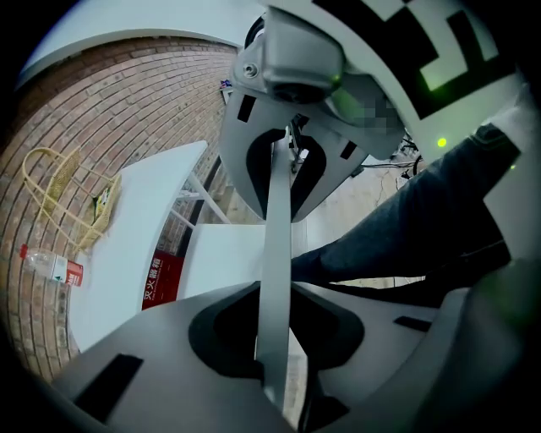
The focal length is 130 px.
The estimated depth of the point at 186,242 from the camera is 944 mm.
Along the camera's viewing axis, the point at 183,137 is 821 mm out.
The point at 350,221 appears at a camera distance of 976 mm.
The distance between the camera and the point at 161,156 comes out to 336 mm.
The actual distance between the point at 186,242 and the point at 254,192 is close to 1114 mm.
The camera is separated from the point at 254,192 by 106 mm.
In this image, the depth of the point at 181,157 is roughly 306 mm.
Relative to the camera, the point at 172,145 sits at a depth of 731 mm.
